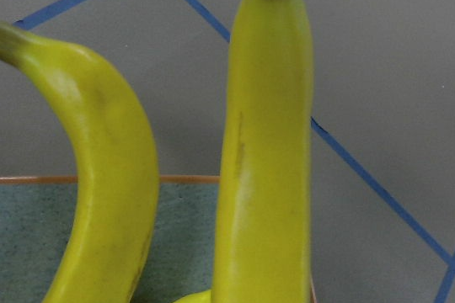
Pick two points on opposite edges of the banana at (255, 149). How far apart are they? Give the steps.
True size ≈ 3.4 cm
Edge pixels: (222, 149), (309, 150)
Size in the image = √((309 − 222)² + (150 − 149)²) = 87 px
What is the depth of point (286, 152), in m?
0.148
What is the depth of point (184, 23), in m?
0.347
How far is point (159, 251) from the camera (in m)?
0.225
